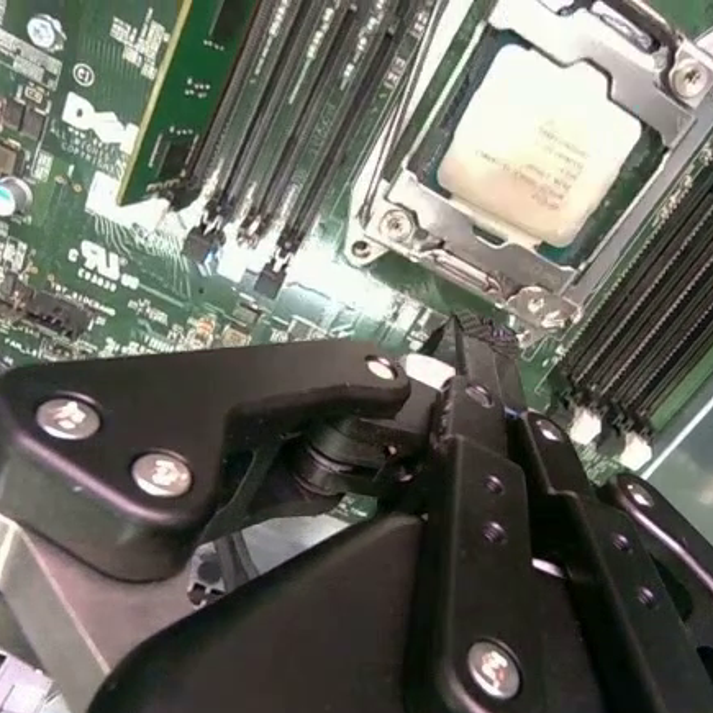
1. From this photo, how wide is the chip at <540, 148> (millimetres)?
Probably around 43 mm.
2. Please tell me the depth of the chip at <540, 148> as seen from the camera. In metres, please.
I'd say 0.167 m.
